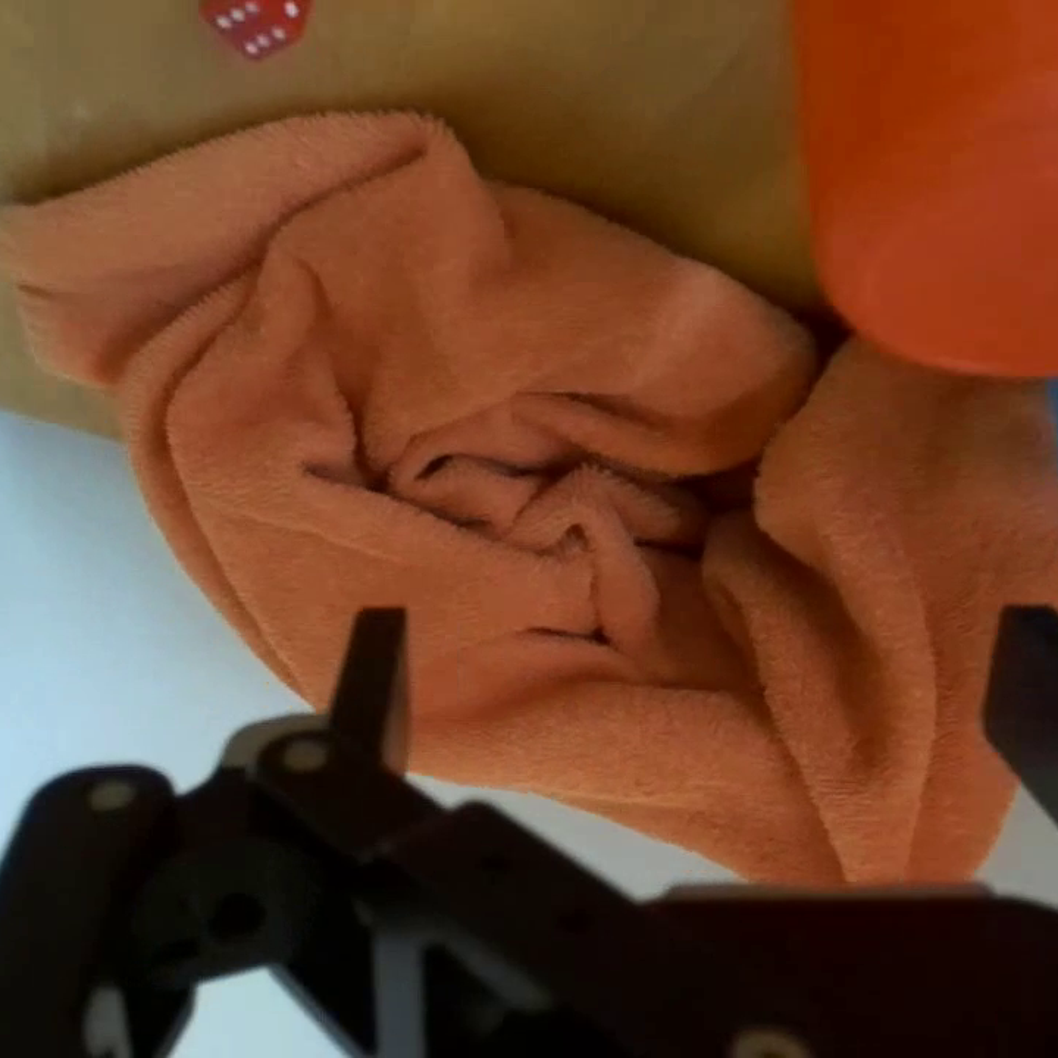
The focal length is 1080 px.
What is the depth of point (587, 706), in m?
0.320
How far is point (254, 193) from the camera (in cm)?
26.9
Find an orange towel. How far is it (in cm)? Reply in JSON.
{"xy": [463, 401], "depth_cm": 27.2}
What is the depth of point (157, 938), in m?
0.110
